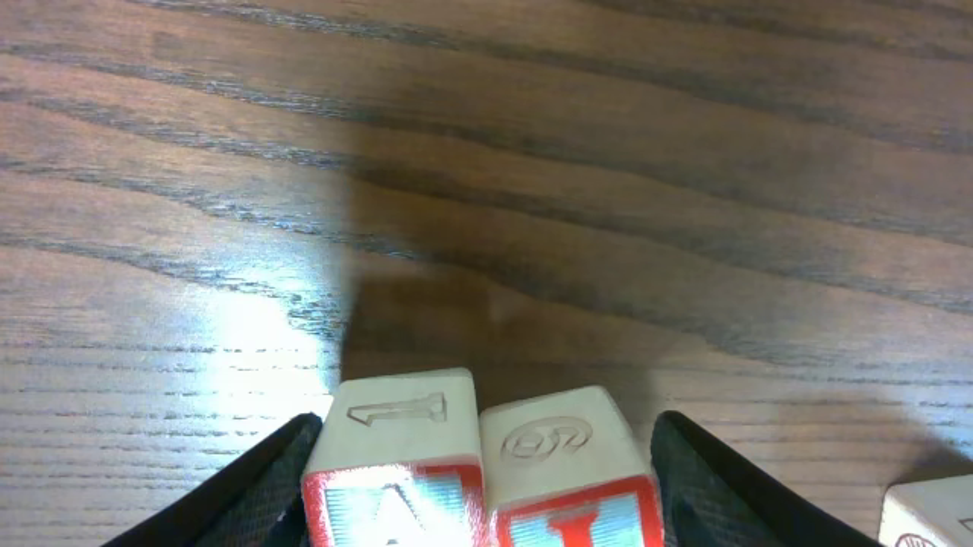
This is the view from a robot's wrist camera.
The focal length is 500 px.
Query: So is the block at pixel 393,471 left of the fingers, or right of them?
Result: The answer is left.
